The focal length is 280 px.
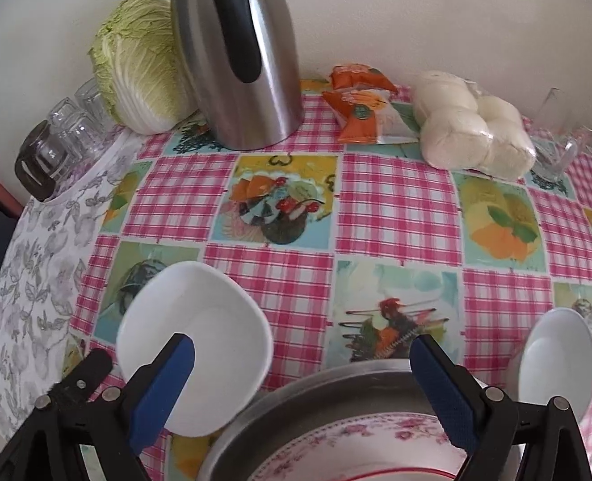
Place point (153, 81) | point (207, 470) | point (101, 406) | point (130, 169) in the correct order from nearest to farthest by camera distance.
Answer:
point (101, 406)
point (207, 470)
point (153, 81)
point (130, 169)

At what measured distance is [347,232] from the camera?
0.821 feet

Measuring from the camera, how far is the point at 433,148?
0.248 m

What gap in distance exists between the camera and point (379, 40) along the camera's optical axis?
32.8 cm

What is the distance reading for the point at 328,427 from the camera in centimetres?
13.1

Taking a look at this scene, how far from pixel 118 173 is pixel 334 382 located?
39.6 centimetres

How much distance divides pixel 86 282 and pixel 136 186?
0.140m

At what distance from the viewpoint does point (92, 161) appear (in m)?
0.344

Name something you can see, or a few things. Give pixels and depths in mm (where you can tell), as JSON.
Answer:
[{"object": "pink-flowered plate", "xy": [346, 440], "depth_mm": 139}, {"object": "glass jug", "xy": [560, 150]}, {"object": "metal basin", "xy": [257, 422], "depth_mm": 134}]

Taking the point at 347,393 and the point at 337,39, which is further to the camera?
the point at 337,39

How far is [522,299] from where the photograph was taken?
0.652 ft

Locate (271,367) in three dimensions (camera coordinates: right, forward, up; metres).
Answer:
(-0.020, 0.204, -0.102)

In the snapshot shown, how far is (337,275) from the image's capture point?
9.18 inches

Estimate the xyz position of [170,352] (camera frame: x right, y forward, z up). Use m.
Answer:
(-0.047, 0.089, -0.041)

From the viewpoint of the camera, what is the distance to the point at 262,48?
0.214 m

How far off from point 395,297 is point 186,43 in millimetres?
313

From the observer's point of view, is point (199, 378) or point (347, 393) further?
point (199, 378)

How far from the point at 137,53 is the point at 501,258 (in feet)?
1.477
